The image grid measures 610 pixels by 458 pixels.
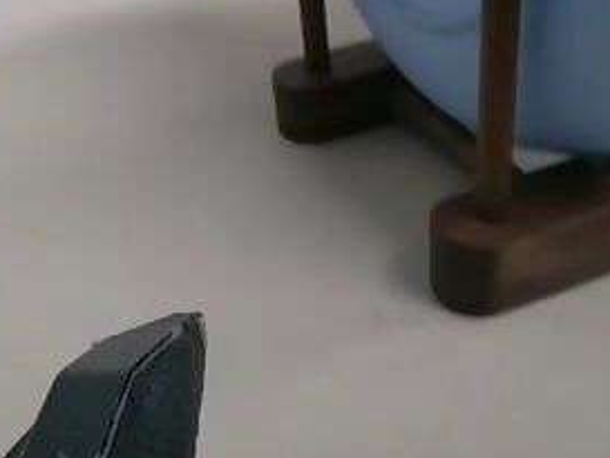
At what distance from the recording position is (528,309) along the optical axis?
0.197 m

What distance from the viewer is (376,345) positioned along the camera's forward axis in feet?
0.625

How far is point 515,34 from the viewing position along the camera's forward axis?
170 mm

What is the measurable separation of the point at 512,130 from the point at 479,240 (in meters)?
0.024

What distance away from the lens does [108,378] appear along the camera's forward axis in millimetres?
78

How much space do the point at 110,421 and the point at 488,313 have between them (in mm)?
135

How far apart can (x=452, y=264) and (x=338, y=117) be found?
0.086 m

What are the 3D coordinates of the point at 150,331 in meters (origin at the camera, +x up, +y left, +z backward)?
(-0.011, 0.016, -0.093)

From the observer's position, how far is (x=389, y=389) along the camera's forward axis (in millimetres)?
178

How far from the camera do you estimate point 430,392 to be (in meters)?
0.177

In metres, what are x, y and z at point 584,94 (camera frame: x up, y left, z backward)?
(0.027, -0.056, -0.175)

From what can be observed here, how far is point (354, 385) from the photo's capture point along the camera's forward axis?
0.589 feet

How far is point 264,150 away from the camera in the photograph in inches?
10.53

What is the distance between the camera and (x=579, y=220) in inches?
7.60

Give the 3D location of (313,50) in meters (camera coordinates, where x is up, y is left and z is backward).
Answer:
(0.053, -0.003, -0.264)
